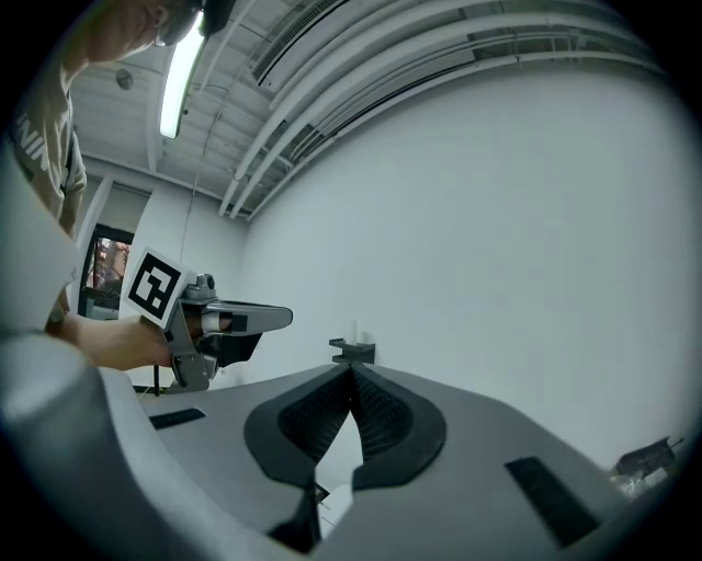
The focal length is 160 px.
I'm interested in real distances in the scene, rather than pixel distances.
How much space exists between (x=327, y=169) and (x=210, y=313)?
1293 mm

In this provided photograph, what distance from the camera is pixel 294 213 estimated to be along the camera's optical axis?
126.4cm

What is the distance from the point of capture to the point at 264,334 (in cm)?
125.5

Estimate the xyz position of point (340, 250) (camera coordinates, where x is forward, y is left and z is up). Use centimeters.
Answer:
(83.4, 5.4, 17.1)

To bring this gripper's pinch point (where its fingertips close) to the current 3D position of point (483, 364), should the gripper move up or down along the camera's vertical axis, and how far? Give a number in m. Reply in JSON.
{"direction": "down", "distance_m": 0.183}

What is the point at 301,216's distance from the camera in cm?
117.7

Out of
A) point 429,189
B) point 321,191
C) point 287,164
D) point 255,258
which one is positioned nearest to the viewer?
point 429,189

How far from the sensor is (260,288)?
4.753ft

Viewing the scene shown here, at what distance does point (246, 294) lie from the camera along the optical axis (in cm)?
173.5

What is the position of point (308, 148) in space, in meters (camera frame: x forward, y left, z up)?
(1.160, 0.362, 1.161)

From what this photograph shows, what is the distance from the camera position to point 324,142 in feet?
3.331

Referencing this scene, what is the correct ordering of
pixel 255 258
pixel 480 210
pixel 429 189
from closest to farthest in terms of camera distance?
pixel 480 210
pixel 429 189
pixel 255 258

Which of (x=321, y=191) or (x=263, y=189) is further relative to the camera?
(x=263, y=189)

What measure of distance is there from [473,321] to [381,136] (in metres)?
1.083

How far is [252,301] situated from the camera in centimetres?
154.9

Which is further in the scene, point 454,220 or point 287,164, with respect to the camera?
point 287,164

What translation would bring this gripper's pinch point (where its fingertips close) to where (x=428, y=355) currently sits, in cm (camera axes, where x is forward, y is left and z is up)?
(38.2, -26.1, -18.4)

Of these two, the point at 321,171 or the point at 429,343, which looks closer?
the point at 429,343

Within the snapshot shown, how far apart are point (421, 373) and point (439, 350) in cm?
10.0

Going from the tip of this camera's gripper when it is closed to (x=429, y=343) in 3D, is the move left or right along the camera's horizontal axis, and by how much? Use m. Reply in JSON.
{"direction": "right", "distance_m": 0.264}

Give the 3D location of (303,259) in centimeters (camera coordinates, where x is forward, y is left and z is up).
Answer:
(104.3, 31.1, 16.0)

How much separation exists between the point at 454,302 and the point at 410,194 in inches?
18.44

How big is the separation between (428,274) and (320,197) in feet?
2.947

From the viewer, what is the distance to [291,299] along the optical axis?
1.062 meters

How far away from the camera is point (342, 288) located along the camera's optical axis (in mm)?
778

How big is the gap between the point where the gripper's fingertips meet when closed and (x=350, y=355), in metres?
0.628

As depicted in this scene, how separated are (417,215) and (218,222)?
2.618 m
